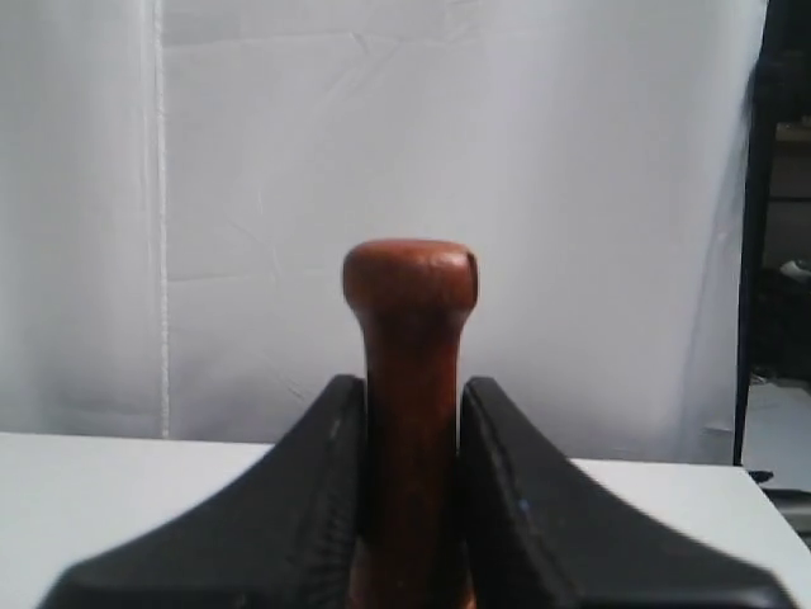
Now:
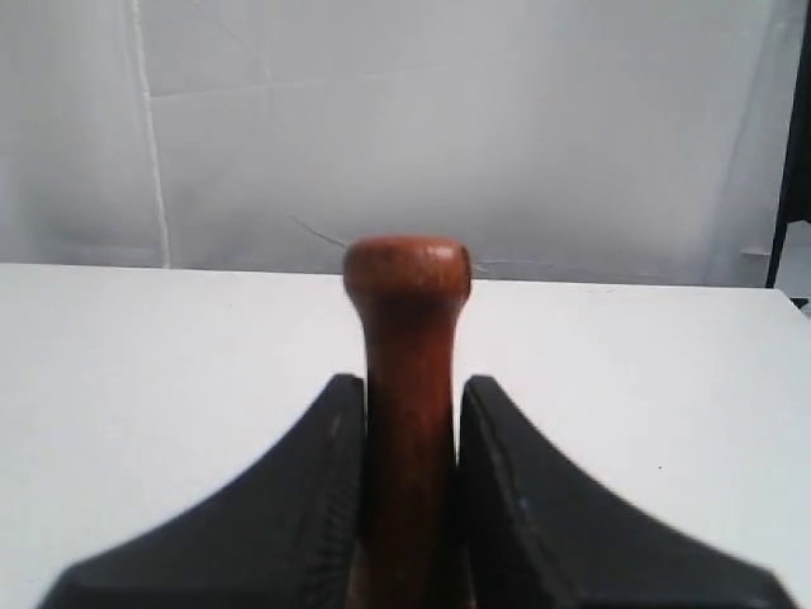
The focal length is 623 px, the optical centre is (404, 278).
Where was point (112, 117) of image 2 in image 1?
[129, 300]
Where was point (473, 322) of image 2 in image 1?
hidden
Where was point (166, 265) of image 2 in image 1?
[164, 435]
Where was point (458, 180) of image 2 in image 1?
hidden
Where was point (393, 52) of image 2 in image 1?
hidden
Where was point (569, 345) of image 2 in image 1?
hidden
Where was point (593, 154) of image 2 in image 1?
[565, 336]
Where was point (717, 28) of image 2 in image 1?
[664, 234]
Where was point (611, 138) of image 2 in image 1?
[580, 323]
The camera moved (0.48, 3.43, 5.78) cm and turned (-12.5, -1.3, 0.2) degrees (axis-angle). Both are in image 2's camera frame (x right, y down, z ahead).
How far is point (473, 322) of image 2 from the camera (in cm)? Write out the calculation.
In image 1: hidden, so can't triangulate
Depth ≈ 49.2 cm
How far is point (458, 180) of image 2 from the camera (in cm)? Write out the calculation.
In image 1: hidden, so can't triangulate
Depth ≈ 62.4 cm
